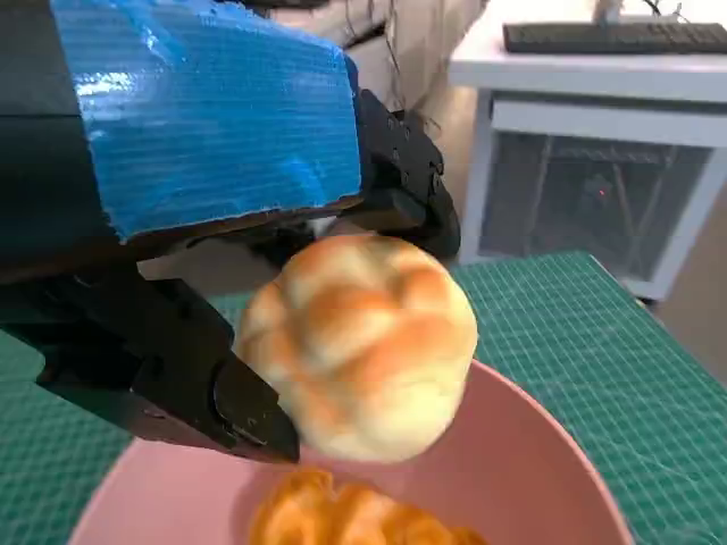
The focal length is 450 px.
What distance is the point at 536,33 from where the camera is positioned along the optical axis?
930 millimetres

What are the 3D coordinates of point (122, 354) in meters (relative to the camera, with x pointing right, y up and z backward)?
(-0.039, -0.013, -0.072)

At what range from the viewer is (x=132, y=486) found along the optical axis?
0.18m

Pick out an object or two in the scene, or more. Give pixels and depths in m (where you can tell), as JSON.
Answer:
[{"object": "pink bowl", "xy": [535, 453], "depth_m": 0.203}, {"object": "round pale bun", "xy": [365, 341]}, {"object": "golden croissant-like bread", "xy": [341, 516], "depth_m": 0.203}]

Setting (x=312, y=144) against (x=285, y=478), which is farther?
(x=285, y=478)

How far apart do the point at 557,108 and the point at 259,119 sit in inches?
39.20

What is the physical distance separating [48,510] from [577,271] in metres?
0.45

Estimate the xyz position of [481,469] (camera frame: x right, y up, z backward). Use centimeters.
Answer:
(6.0, -9.7, -22.2)

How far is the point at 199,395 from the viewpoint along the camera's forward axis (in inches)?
3.24

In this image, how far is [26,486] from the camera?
0.889 ft

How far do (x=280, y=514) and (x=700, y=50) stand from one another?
3.586 feet

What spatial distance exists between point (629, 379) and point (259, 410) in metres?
0.32

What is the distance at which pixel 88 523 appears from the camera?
0.515ft

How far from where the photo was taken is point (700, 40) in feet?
2.79

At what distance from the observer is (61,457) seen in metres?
0.29

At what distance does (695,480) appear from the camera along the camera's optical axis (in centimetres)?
26.1

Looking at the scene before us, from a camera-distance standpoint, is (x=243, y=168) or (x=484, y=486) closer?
(x=243, y=168)

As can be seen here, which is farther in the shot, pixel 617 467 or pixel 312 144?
pixel 617 467
